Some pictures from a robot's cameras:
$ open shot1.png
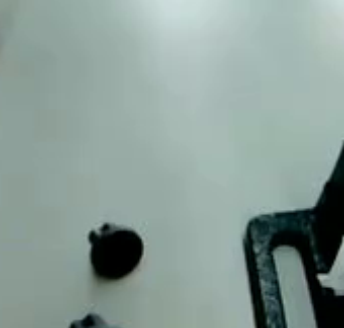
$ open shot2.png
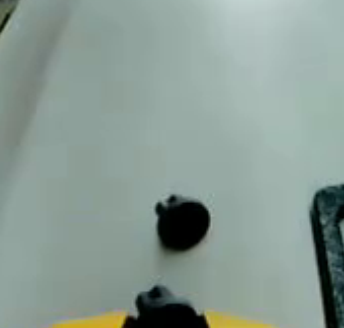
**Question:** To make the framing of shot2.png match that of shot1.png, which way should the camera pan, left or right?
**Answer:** right

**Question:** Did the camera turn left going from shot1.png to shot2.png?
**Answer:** yes

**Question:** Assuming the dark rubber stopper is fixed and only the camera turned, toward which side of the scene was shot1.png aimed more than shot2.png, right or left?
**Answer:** right

